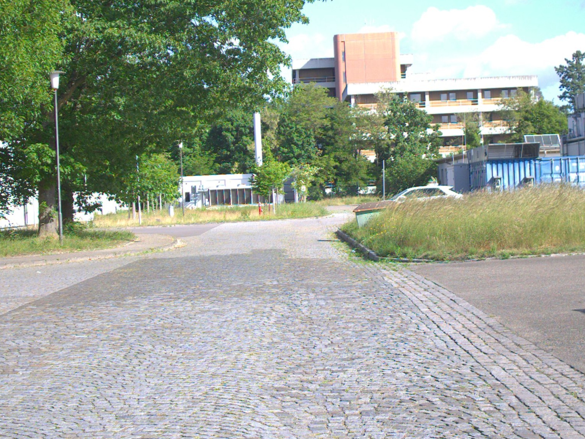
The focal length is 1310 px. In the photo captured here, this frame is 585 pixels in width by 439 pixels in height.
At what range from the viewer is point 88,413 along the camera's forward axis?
9243 millimetres

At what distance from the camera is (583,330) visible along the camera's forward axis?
13668mm

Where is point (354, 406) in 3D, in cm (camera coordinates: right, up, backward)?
(45, -133, -942)

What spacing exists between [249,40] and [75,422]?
4007 cm

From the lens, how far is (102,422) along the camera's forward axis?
29.2ft

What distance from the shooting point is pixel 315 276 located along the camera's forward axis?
81.3 feet

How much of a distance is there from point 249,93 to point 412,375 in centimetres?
3419

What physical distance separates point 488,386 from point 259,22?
1347 inches

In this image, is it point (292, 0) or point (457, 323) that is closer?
point (457, 323)

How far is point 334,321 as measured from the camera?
15.5m

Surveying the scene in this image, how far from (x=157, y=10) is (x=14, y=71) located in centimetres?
1569

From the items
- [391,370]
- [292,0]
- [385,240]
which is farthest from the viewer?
[292,0]

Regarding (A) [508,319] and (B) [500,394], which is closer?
(B) [500,394]

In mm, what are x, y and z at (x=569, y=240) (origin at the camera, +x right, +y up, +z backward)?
(5780, -440, -27424)

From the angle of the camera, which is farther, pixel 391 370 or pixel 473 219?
pixel 473 219

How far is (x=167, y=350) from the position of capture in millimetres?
12951

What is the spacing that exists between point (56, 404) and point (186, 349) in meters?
3.32

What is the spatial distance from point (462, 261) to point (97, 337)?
560 inches

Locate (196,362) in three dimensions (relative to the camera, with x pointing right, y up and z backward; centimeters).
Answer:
(-89, -131, -1210)

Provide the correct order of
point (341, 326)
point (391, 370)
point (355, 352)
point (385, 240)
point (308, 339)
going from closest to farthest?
point (391, 370) < point (355, 352) < point (308, 339) < point (341, 326) < point (385, 240)

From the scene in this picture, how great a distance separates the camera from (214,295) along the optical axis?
66.3 feet

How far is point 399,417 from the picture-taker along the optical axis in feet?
29.4

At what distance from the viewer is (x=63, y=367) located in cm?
1188
